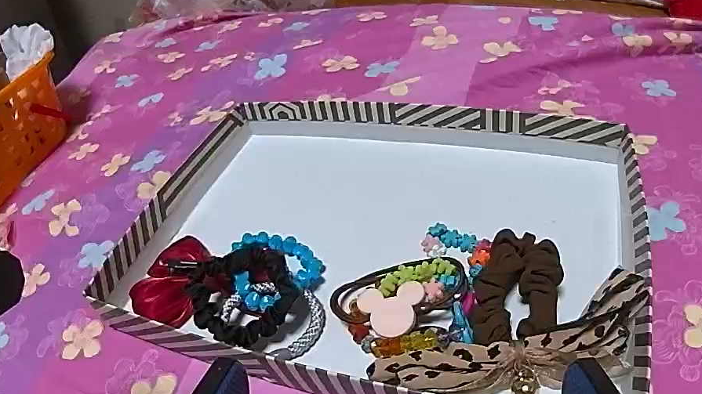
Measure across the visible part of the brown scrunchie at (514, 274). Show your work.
Physical size ≈ 4.7 cm
Opposite edges: (474, 284), (558, 296)
Size in the image = √((558 − 474)² + (296 − 284)²) = 85 px
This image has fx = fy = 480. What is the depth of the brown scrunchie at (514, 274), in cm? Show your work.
Distance from the camera = focal length × physical size ÷ size in the image = 480 × 4.7 ÷ 85 = 26.5 cm
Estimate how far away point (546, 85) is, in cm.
44.3
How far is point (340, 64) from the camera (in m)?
0.534
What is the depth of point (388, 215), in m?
0.337
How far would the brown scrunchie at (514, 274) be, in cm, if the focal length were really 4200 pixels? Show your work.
Distance from the camera = focal length × physical size ÷ size in the image = 4200 × 4.7 ÷ 85 = 232.2 cm
